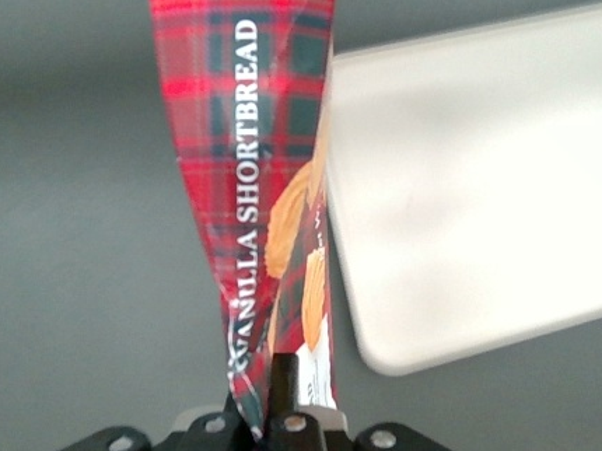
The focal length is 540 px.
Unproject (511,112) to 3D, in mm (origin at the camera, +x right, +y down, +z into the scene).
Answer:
(186, -100, 473)

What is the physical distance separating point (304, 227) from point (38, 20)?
15.24 inches

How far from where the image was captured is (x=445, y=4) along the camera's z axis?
45.5 centimetres

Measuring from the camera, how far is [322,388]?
183mm

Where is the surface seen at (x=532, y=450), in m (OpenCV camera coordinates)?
(0.214, 0.207, 0.506)

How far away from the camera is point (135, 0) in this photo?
1.383ft

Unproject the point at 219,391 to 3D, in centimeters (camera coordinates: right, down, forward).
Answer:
(-6.8, 13.8, 46.0)

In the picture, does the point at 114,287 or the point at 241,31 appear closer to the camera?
the point at 241,31

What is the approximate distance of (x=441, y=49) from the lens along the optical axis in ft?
1.504

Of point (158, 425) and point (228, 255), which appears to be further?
point (158, 425)

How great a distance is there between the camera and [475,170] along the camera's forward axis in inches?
18.61

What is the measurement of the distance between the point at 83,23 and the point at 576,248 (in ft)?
1.523

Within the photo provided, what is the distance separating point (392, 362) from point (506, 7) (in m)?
0.324

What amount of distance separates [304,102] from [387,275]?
1.231 feet

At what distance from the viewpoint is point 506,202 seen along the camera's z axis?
1.573ft

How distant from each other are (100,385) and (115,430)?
0.367 meters

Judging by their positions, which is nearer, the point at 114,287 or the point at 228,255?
the point at 228,255

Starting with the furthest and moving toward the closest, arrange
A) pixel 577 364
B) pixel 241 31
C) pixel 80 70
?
pixel 577 364 → pixel 80 70 → pixel 241 31

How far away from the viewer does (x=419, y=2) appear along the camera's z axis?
0.452 meters

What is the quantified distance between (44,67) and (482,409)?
0.471 m

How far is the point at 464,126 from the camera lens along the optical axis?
468 millimetres

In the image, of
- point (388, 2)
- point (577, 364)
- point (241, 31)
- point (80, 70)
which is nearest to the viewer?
point (241, 31)

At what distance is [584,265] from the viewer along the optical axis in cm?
49.6
